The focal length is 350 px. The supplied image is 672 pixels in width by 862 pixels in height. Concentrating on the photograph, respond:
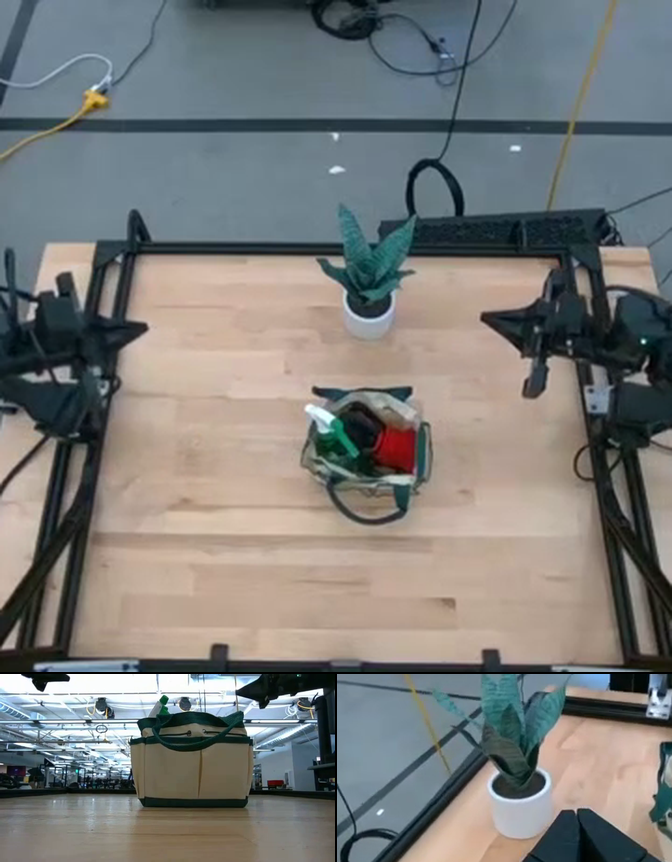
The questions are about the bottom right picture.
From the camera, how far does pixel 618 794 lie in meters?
0.591

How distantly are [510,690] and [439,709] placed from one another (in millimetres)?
2666

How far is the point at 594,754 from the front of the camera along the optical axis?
700 mm

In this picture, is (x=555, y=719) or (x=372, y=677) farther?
(x=372, y=677)

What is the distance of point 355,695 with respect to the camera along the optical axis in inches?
138.56

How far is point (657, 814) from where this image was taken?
349 mm

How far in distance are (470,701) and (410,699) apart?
58.8 centimetres

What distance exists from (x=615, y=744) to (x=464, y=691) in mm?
2755

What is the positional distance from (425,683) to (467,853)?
3.325 metres

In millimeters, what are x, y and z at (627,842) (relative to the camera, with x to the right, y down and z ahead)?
(29, 17, 79)

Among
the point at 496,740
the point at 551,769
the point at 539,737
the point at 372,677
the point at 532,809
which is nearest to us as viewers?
the point at 496,740

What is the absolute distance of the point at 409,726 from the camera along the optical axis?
9.339 feet

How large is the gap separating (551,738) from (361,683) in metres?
3.523

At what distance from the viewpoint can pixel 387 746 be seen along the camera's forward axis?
259.6cm

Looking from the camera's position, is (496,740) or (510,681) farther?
(510,681)

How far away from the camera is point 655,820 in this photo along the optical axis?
1.144 feet

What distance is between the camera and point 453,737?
2.621 metres

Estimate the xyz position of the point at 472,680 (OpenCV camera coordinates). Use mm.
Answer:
(-319, -894, 3577)

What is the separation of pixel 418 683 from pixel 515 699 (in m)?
3.347

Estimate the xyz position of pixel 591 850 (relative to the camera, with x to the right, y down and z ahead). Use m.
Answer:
(0.020, 0.019, 0.080)

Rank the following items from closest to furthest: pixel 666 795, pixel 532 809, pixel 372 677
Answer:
pixel 666 795, pixel 532 809, pixel 372 677

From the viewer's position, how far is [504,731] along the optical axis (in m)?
0.456

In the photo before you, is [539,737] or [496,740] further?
[539,737]
